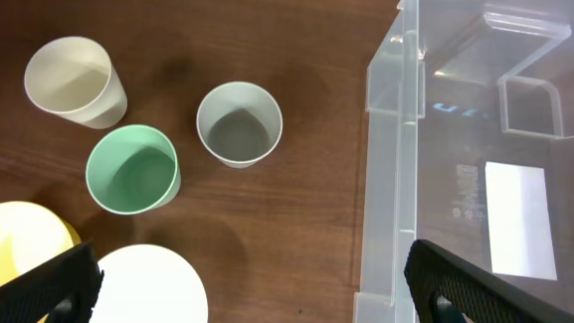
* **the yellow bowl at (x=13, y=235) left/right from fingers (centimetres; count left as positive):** +25.0
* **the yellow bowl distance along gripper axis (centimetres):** 18.3
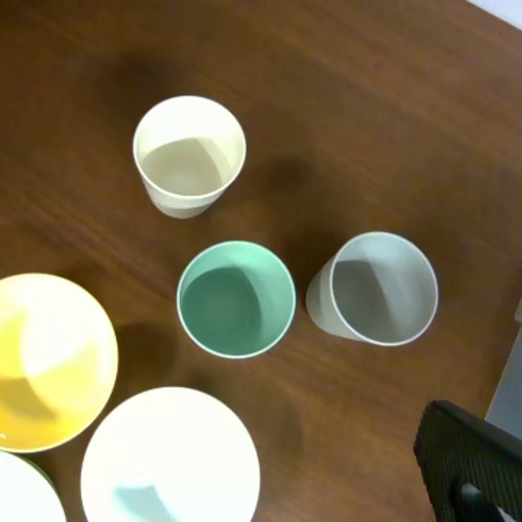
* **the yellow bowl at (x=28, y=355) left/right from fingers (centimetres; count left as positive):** +13.2
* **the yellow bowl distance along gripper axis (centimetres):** 22.5
